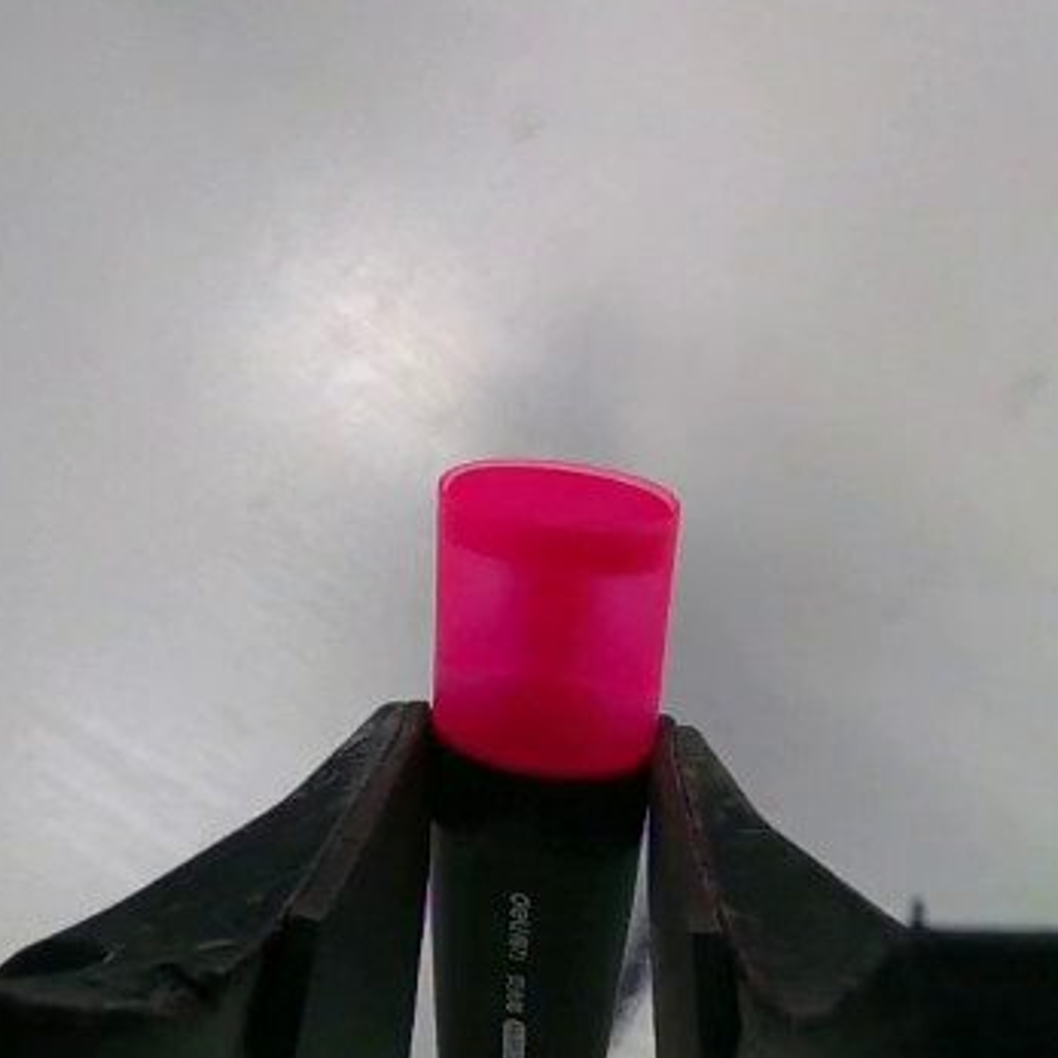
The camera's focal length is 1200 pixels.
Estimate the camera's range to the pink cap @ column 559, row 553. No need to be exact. about 5 in
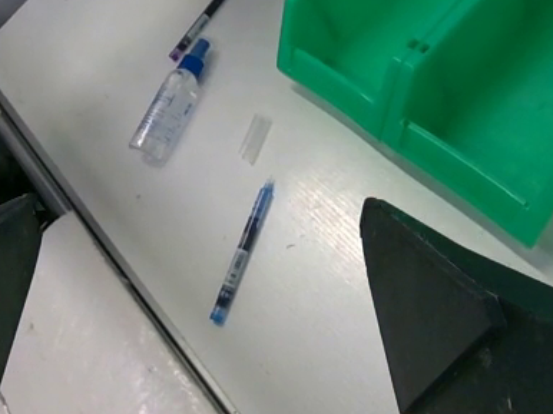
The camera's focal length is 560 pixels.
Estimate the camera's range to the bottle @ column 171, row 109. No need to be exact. about 21 in
